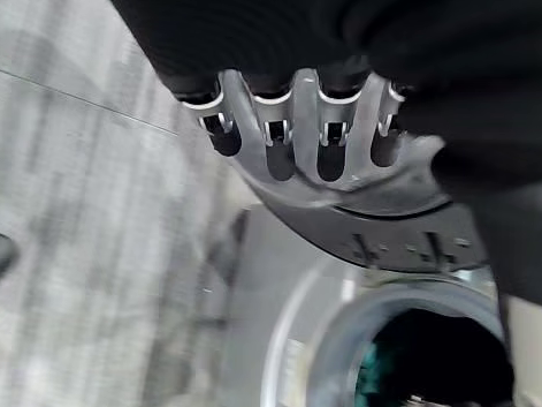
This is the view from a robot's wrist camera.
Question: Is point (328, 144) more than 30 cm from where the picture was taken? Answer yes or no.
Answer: no

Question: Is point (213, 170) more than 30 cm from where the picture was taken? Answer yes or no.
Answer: yes

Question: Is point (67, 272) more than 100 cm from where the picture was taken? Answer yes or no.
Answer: no

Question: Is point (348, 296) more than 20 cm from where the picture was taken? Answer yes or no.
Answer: yes

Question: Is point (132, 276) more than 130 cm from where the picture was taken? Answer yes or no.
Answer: no

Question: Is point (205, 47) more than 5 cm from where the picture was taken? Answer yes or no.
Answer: yes

